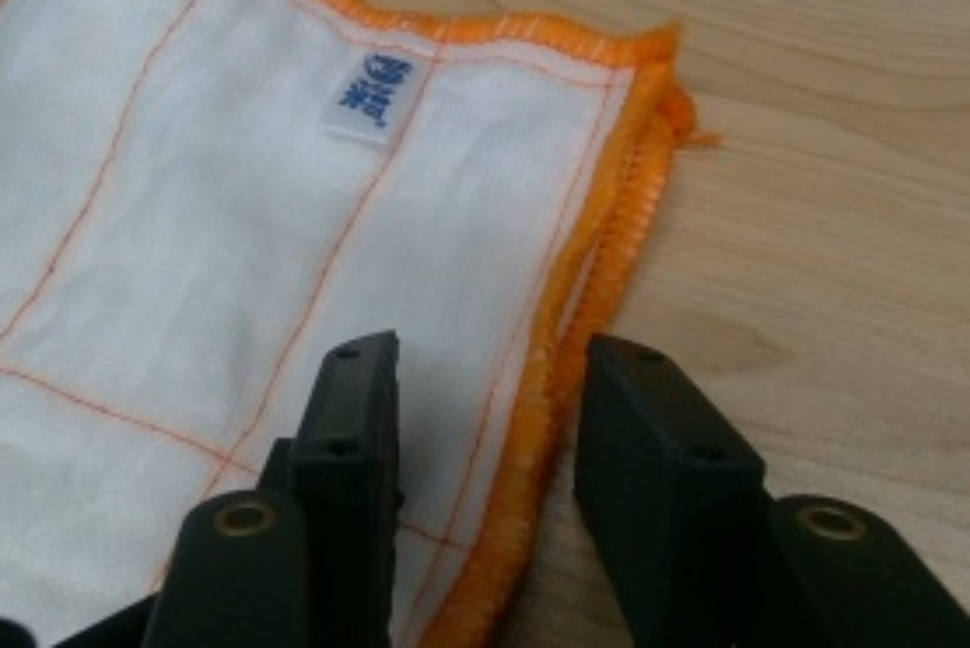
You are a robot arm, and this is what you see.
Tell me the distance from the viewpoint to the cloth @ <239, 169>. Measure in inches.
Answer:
5 in.
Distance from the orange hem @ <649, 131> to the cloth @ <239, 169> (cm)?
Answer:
It comes to 7 cm.
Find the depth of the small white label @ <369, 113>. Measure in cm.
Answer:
The depth is 14 cm.
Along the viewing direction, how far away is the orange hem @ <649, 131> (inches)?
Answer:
I'd estimate 5 in.
